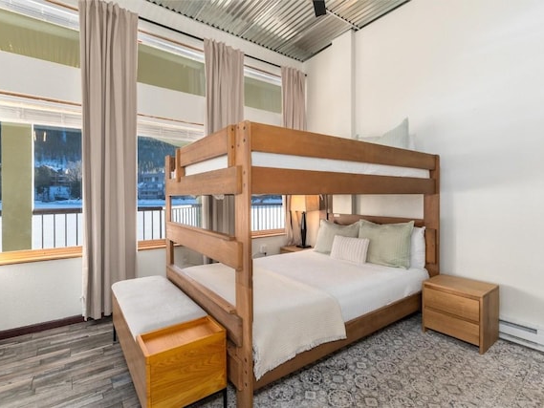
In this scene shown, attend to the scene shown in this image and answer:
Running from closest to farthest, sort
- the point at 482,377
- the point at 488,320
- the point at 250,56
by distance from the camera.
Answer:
the point at 482,377 → the point at 488,320 → the point at 250,56

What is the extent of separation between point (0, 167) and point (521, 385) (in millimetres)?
4403

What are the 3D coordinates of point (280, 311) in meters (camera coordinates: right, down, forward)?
(0.05, 0.66, 1.73)

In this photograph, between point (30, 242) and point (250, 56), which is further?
point (250, 56)

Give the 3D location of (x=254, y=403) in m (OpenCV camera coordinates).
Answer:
(-0.10, 1.18, 1.69)

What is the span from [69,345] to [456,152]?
12.7 feet

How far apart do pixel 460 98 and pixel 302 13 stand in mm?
1972

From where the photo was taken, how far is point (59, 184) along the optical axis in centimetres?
297

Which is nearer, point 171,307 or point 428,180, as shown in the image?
point 171,307

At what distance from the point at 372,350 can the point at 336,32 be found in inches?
147

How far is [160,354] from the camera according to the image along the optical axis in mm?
1367

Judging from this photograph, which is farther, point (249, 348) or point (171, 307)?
point (171, 307)

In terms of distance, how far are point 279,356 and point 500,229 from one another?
220cm

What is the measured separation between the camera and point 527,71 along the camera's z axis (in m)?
2.25

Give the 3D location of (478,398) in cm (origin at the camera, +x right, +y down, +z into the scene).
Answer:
(124, 117, 167)

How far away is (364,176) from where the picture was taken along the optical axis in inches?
85.1

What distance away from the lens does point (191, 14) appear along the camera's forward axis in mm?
3308

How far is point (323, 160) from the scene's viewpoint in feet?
6.22

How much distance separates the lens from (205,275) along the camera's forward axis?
2.41 meters

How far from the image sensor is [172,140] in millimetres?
3585

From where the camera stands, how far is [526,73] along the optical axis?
7.41 ft

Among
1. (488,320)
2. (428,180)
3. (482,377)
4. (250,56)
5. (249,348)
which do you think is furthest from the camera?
(250,56)

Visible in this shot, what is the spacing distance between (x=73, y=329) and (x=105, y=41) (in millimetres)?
2742
